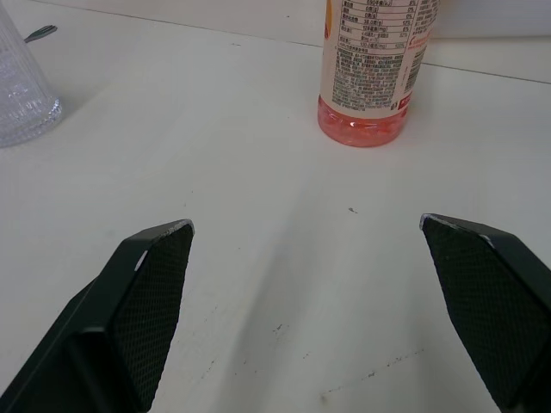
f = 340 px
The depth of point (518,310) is 6.3 cm.
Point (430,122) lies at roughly 24.6 cm from the camera.
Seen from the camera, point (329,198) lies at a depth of 20.1 cm.
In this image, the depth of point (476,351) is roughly 7.7 cm.
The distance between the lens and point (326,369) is 13.9 cm.
